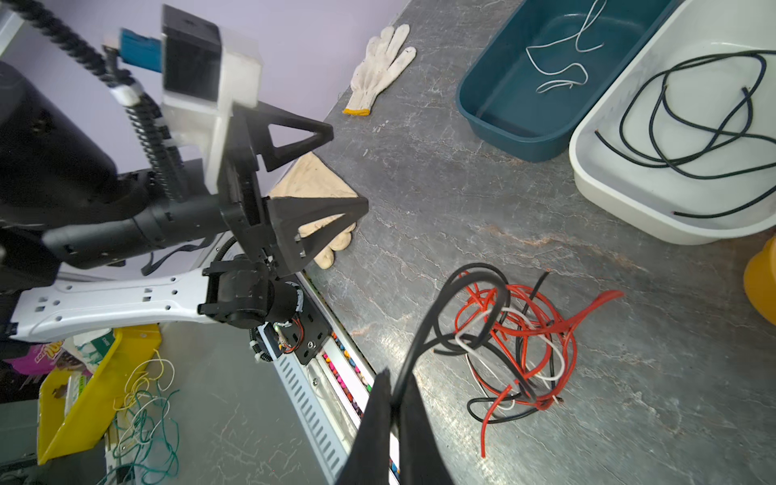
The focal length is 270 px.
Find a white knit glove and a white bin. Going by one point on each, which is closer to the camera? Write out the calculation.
White knit glove: pixel (381, 68), depth ≈ 56.4 cm
White bin: pixel (709, 26), depth ≈ 29.8 cm
Depths: 29.8 < 56.4
Closer: white bin
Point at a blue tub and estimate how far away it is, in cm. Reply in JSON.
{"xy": [526, 122], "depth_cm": 38.7}
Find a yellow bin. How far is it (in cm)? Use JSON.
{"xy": [68, 435], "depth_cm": 55.2}
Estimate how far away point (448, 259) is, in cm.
38.2
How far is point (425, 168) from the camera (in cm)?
44.6
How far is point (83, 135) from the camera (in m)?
0.154
